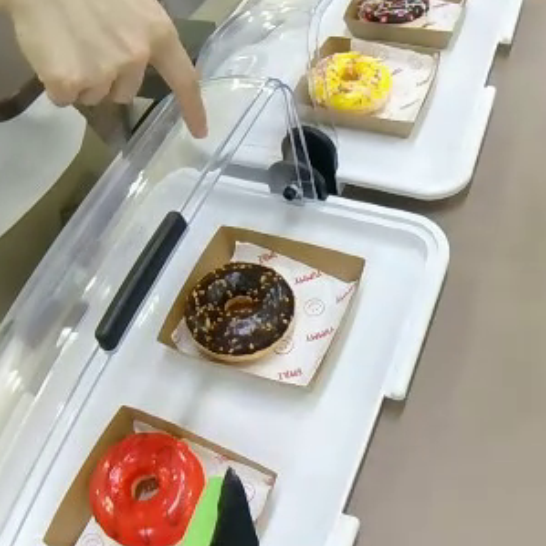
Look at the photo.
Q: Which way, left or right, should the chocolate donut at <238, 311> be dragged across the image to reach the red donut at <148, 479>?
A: left
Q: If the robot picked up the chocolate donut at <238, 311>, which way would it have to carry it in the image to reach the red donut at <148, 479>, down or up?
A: down
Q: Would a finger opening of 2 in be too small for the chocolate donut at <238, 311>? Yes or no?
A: yes
